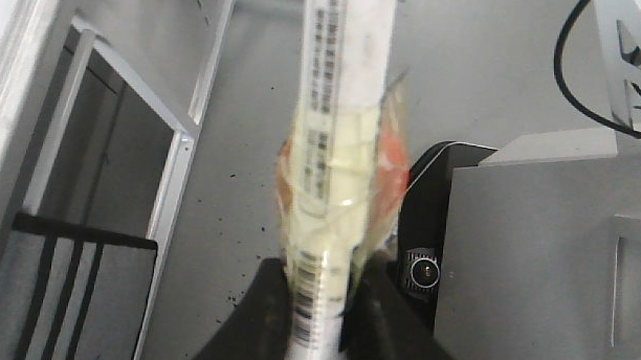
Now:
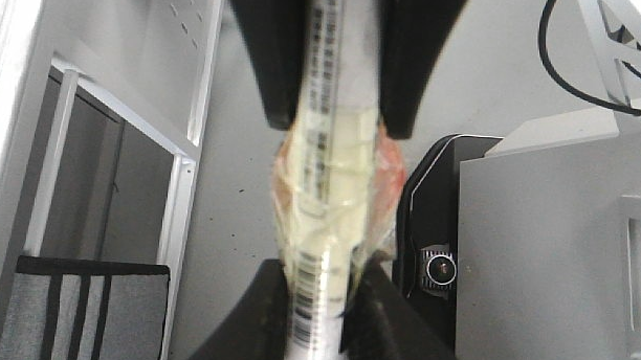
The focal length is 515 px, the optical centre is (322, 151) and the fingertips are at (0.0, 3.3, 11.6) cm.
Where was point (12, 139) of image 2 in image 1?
[30, 89]
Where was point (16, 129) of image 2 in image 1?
[35, 80]
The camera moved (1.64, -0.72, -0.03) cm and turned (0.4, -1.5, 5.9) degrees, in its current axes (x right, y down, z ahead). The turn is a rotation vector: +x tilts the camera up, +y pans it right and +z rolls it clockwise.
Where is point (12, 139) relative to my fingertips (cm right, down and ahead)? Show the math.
Match in image 1: (30, 89)
Lens distortion: small
With the camera's turn undone = (30, 89) rotated by (-0.4, 1.5, -5.9) degrees = (43, 123)
Parallax in x = 43 - 12 = 31 px
Pixels from centre = 43 - 322 = -279 px
Depth = (focal length × move right - pixels from centre × move ahead) / parallax = (515 × 1.64 - (-279) × (-0.03)) / 31 = (844.6 - 8.37) / 31 = 836.23 / 31 = 27.0 cm
Right of the camera ≈ -16.1 cm
Down from the camera ≈ -0.6 cm
Offset = (right, down, depth) - fingertips = (-16.1, -0.6, 27.0) - (0.0, 3.3, 11.6) = (-16.1, -3.9, 15.4) cm
Between the fingers? no
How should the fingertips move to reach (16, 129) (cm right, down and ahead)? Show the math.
Match in image 1: (35, 80)
Lens distortion: small
With the camera's turn undone = (35, 80) rotated by (-0.4, 1.5, -5.9) degrees = (47, 113)
Parallax in x = 47 - 16 = 31 px
Pixels from centre = 47 - 322 = -275 px
Depth = (focal length × move right - pixels from centre × move ahead) / parallax = (515 × 1.64 - (-275) × (-0.03)) / 31 = (844.6 - 8.25) / 31 = 836.35 / 31 = 27.0 cm
Right of the camera ≈ -15.8 cm
Down from the camera ≈ -1.2 cm
Offset = (right, down, depth) - fingertips = (-15.8, -1.2, 27.0) - (0.0, 3.3, 11.6) = (-15.8, -4.5, 15.4) cm
Between the fingers? no
